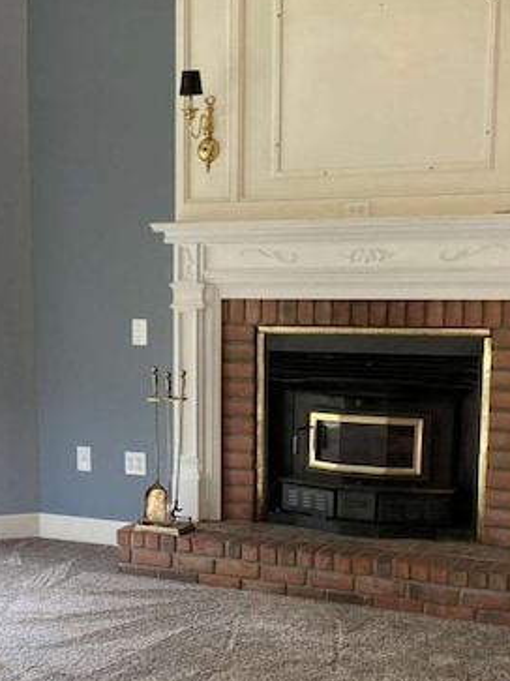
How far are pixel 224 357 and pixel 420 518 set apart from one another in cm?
117

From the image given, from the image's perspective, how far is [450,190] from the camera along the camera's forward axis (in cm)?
487

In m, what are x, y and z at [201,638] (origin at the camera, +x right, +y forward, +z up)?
(-0.20, 4.09, -1.12)

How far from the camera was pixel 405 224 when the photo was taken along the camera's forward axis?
4.76 m

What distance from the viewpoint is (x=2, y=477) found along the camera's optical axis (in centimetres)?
560

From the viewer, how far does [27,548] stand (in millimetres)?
5414

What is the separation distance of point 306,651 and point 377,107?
2353 millimetres

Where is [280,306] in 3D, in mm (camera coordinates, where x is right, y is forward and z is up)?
(108, 5135, 144)

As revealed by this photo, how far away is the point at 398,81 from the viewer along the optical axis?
4.95m

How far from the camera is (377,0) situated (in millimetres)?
4966

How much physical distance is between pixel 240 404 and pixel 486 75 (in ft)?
5.68

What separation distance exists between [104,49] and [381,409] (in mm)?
2160

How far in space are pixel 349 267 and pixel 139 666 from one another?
6.60 feet

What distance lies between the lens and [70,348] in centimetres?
556

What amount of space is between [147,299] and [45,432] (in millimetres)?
895

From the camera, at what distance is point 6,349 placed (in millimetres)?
5564

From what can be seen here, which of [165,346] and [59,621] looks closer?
[59,621]

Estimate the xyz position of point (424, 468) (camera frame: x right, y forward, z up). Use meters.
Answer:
(0.73, 4.90, -0.56)

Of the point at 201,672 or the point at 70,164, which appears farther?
the point at 70,164

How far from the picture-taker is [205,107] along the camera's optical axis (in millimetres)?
5228

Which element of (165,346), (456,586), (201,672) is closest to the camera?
(201,672)

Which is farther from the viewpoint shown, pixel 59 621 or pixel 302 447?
pixel 302 447

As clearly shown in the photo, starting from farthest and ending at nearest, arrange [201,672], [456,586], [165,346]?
[165,346], [456,586], [201,672]
